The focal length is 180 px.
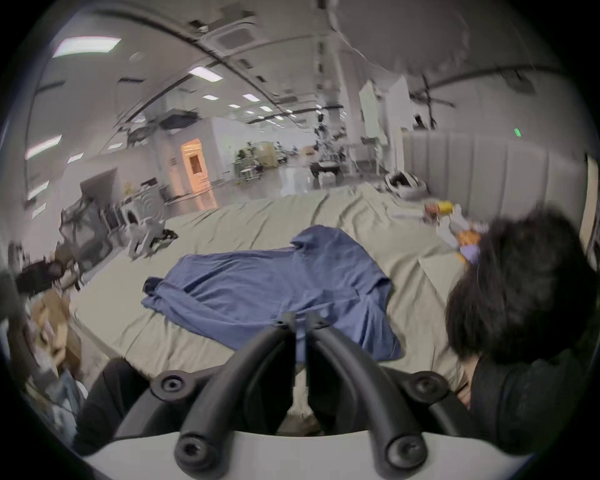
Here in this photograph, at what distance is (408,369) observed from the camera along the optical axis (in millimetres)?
191

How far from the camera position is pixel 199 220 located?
1.014m

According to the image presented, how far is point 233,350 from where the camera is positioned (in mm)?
267

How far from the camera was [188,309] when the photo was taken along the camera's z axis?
1.079 ft

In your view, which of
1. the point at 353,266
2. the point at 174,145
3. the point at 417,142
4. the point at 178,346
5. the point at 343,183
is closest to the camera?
the point at 178,346

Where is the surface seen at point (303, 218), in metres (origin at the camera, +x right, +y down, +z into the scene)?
(0.016, -0.088, 0.736)

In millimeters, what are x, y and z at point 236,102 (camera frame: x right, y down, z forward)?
(-2633, -5760, 5687)

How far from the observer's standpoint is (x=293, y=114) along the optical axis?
610.9 cm

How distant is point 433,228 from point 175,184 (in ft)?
27.827

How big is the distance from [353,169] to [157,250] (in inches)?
175.03

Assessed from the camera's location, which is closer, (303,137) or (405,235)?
(405,235)

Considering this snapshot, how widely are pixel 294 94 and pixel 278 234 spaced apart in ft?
25.948

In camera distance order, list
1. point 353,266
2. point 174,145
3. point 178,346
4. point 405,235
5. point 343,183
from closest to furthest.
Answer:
point 178,346, point 353,266, point 405,235, point 343,183, point 174,145

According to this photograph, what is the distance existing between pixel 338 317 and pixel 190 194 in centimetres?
760.5

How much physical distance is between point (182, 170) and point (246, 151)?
9.718 ft

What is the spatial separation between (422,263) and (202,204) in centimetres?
500.3

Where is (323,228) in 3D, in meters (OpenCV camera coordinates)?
(0.072, -0.035, 0.550)

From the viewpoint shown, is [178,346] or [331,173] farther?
[331,173]

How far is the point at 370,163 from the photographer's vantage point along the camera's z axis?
182.50 inches

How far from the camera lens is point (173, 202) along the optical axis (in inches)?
225.52

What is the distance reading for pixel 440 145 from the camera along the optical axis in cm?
56.5

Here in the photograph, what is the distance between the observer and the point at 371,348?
0.754 feet

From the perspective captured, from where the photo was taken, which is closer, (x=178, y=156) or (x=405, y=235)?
(x=405, y=235)
